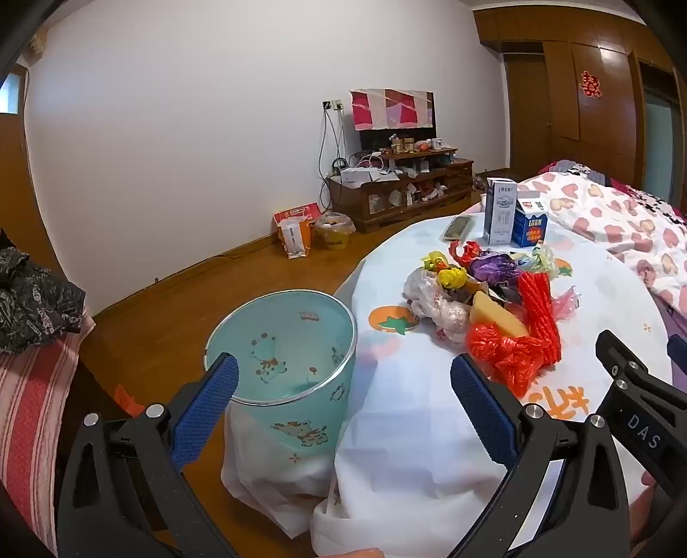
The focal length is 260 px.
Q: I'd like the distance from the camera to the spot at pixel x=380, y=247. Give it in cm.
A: About 51.1 centimetres from the camera.
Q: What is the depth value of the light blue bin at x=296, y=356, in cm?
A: About 50.2 centimetres.
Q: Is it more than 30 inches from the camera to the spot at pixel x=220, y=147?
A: yes
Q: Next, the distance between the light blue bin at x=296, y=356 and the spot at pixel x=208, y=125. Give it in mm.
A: ~1827 millimetres
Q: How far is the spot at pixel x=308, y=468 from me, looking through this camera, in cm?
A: About 37.7 centimetres.
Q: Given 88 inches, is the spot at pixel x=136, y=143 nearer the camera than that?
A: yes
